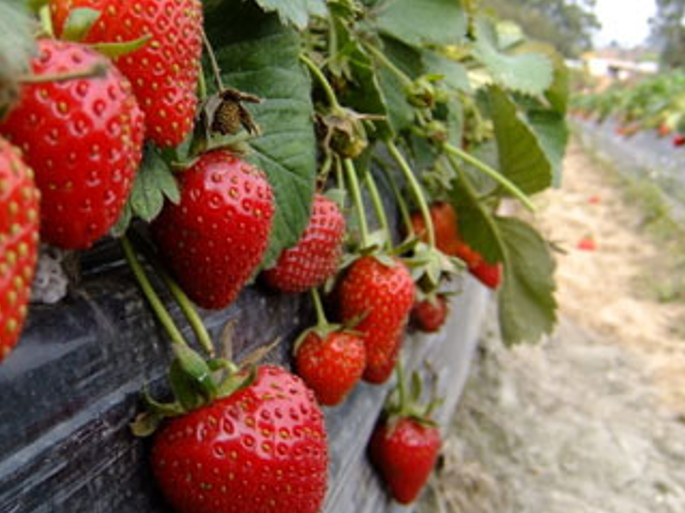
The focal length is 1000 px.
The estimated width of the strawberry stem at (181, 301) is 0.2 cm.
